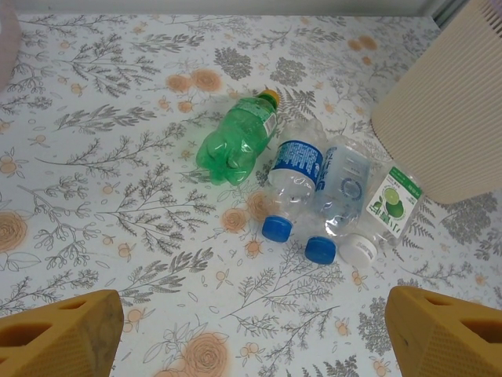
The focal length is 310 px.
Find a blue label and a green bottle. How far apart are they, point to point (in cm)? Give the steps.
Blue label: at (296, 156), depth ≈ 35.1 cm
Green bottle: at (229, 152), depth ≈ 31.5 cm
Offset across the image ≈ 7.4 cm
Depth offset = 35.1 - 31.5 = 3.6 cm
Distance = √(offset across the image² + depth offset²) = √(7.4² + 3.6²) = 8.2 cm
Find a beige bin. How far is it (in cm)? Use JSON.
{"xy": [438, 122], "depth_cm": 40.4}
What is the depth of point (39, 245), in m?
0.28
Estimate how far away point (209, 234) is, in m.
0.34
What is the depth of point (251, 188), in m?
0.38
